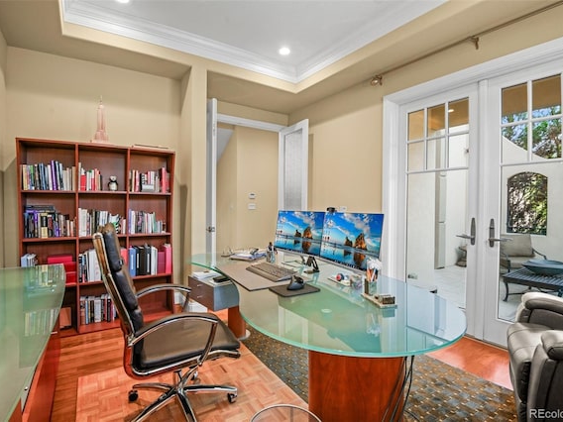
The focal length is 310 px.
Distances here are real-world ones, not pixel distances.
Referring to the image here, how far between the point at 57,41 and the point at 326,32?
2.48m

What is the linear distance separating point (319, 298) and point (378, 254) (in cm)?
37

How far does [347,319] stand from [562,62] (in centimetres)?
254

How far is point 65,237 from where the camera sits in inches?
112

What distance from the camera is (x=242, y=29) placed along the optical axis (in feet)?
9.94

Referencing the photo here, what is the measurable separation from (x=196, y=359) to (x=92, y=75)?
3.11m

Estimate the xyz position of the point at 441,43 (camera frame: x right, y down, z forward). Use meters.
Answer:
(1.40, -1.47, 2.75)

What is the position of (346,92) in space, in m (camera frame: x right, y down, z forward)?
(0.79, -1.45, 3.83)

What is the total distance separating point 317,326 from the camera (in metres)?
1.20

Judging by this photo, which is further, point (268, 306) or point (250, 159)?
point (250, 159)

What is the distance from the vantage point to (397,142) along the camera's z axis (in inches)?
132

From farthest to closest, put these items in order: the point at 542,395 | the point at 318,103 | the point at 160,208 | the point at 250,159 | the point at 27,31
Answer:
the point at 250,159 > the point at 318,103 > the point at 160,208 > the point at 27,31 > the point at 542,395

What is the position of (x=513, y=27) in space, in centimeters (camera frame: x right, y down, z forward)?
(179, -141, 243)

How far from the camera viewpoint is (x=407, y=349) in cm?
102

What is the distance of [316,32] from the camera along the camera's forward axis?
10.1 feet

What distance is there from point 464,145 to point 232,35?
246cm

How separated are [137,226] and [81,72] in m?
1.66

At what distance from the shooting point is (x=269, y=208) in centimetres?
576

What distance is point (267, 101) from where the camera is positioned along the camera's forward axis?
14.0ft

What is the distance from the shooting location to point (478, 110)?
2715 millimetres

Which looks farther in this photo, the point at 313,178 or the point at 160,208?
the point at 313,178

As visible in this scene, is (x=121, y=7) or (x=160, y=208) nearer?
(x=121, y=7)

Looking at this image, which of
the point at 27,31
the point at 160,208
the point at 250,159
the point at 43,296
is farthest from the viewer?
the point at 250,159
